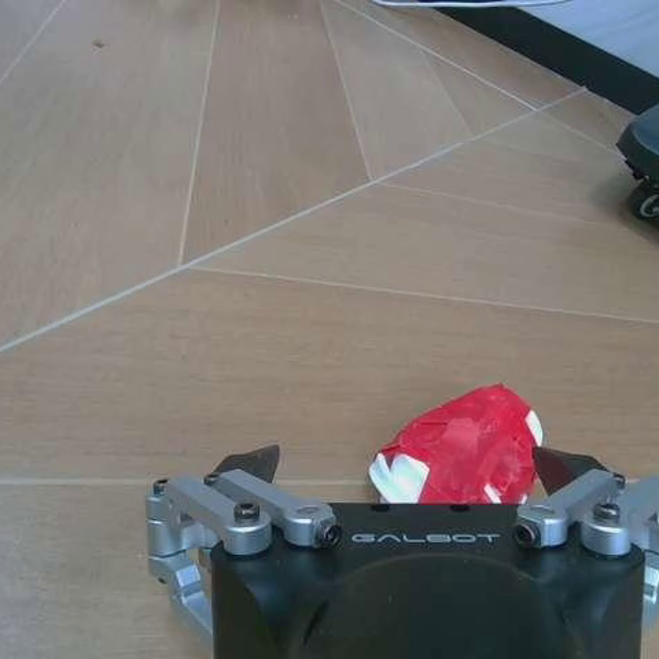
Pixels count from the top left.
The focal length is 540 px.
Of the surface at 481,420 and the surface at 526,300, the surface at 526,300 is lower.
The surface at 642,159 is 6.8 cm above the floor.
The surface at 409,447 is 2.9 cm above the floor.
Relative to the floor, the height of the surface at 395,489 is 2.3 cm.
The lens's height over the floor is 22.0 cm.
